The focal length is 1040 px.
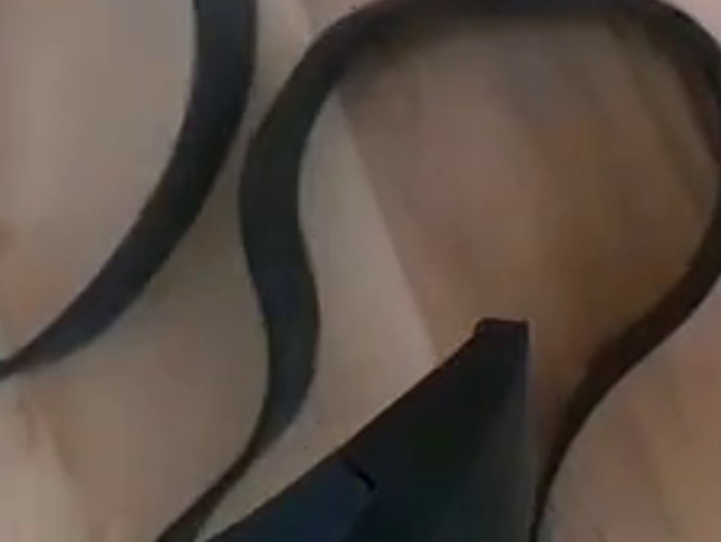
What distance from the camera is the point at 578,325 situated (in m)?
0.119

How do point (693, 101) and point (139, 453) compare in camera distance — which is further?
point (139, 453)

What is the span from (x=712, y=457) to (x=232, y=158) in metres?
0.066

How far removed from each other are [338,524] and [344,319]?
0.060 m

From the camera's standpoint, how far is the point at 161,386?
0.134 m

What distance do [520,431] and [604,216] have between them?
0.034m

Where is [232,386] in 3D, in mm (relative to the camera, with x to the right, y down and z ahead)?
(-14, 13, 131)

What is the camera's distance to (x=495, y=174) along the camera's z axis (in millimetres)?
119

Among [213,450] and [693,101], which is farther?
[213,450]

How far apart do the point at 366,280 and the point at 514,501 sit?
41mm

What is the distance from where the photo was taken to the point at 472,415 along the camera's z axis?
0.082m

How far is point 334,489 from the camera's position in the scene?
0.072m

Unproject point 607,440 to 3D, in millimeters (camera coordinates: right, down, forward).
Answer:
(29, 20, 120)

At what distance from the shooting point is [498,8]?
0.379 ft

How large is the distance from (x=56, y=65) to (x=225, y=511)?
5.7 cm

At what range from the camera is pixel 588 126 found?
114mm

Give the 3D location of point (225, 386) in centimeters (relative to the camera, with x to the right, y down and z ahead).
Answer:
(-1.5, 1.3, 13.1)

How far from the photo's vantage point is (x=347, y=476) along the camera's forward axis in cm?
7.4

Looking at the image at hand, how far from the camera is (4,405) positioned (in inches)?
5.48

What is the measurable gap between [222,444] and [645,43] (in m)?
0.069
